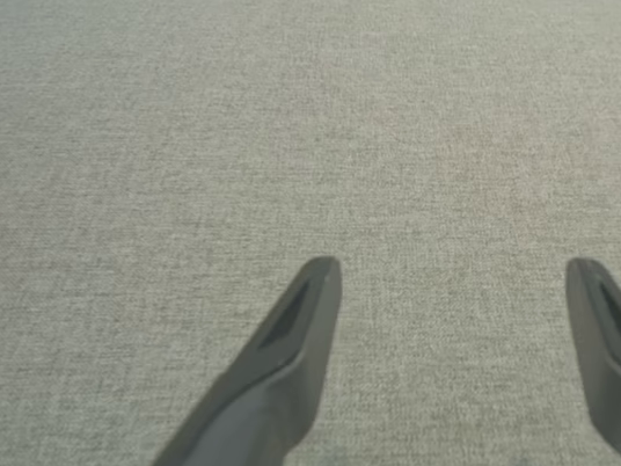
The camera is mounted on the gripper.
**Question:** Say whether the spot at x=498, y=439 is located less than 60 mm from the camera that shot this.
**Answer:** No

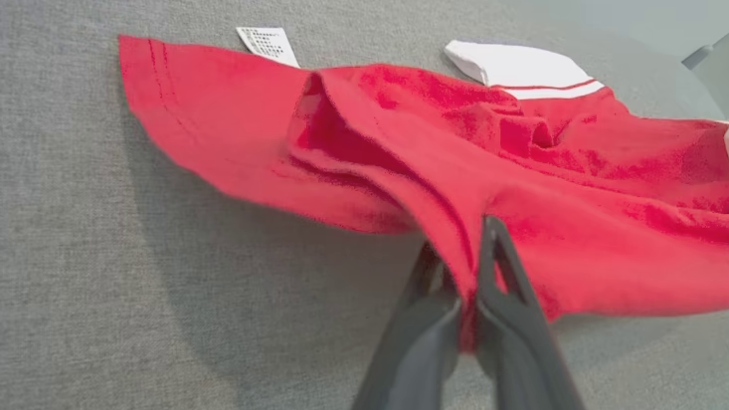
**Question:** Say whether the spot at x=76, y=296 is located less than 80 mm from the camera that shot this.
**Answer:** No

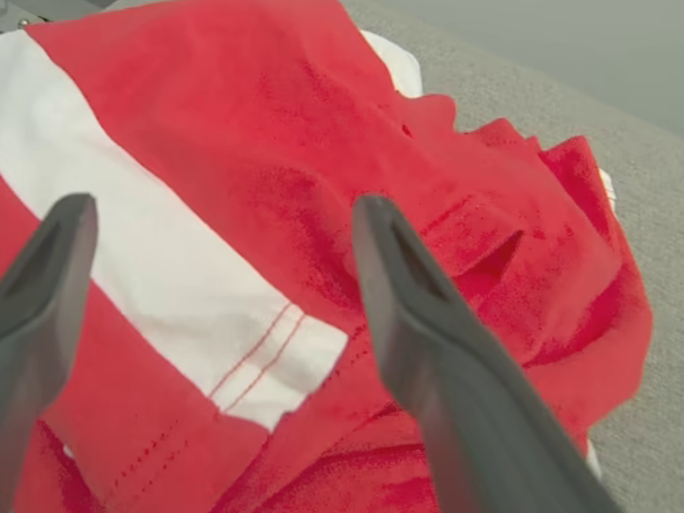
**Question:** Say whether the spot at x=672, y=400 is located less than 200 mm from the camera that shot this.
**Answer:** No

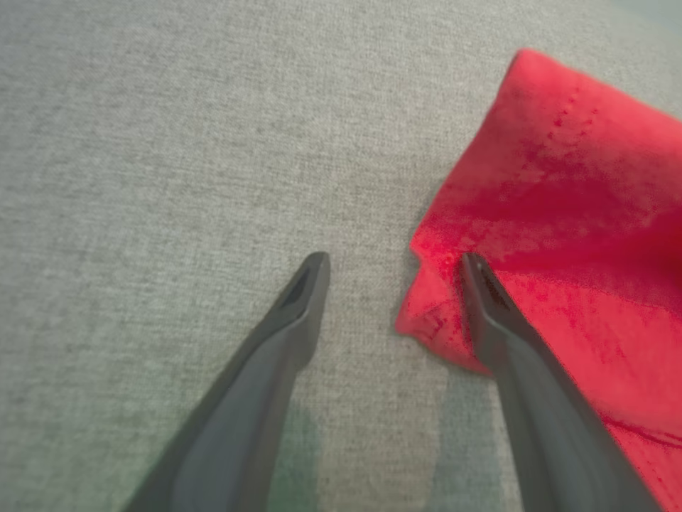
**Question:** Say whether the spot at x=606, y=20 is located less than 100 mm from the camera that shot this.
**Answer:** No

